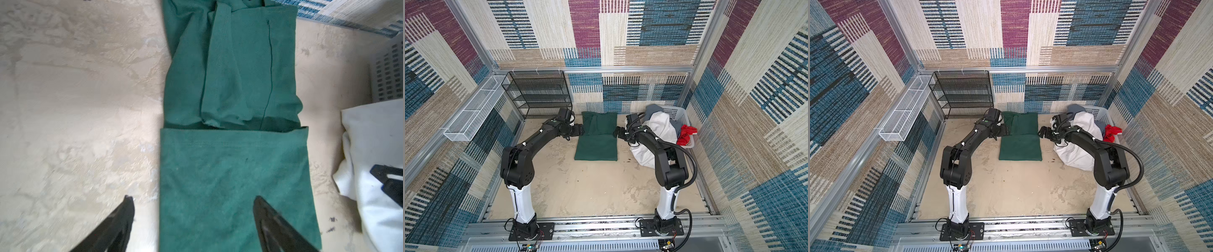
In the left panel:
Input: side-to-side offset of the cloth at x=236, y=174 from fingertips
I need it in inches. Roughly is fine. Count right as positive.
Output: 3
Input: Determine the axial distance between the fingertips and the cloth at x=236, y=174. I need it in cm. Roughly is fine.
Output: 10
